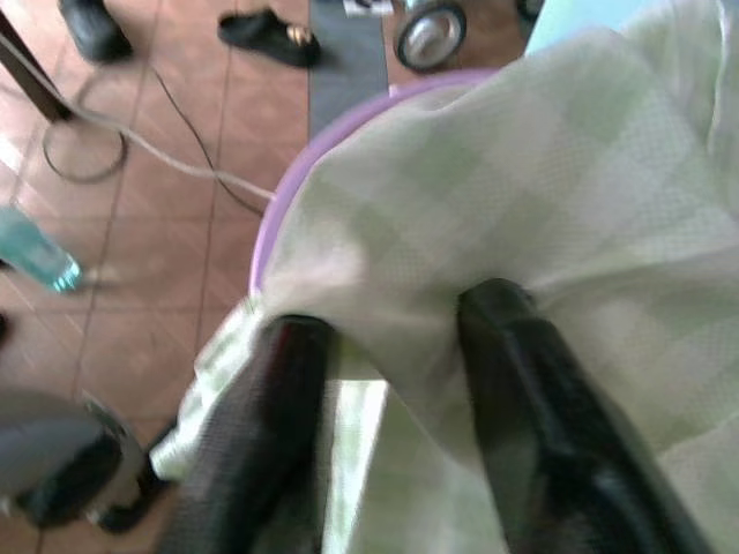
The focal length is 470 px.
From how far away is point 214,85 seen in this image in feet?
3.285

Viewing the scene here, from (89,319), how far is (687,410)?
0.877 metres

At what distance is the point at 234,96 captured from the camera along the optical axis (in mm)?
991

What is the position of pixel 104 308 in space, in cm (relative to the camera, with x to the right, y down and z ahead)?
(-45.4, 6.5, 79.2)

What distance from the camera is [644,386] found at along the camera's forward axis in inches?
3.74

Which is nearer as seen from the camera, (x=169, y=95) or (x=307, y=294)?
(x=307, y=294)

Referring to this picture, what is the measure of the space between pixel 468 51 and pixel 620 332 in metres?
1.091

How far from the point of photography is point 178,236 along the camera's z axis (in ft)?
2.808

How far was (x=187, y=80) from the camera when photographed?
1007 mm

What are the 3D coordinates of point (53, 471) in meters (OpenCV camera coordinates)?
(-0.255, 0.162, 0.374)

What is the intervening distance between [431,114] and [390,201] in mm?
18

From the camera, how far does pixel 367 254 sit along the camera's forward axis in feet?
0.289

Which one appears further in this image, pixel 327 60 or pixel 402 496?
pixel 327 60

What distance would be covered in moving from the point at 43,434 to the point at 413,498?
1.258ft

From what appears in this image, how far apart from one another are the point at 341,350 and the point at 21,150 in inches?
43.97

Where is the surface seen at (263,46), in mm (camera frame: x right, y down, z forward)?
(-236, -495, 1027)

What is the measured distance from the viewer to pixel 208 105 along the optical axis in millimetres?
981

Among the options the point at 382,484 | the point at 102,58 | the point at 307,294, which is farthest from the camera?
the point at 102,58

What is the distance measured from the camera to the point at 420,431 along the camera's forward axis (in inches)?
4.11

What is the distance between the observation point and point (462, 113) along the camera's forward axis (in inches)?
3.45

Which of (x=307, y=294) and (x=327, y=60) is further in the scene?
(x=327, y=60)

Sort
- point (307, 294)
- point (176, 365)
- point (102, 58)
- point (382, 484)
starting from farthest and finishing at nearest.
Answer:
point (102, 58) → point (176, 365) → point (382, 484) → point (307, 294)

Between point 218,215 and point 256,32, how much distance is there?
1.449 ft
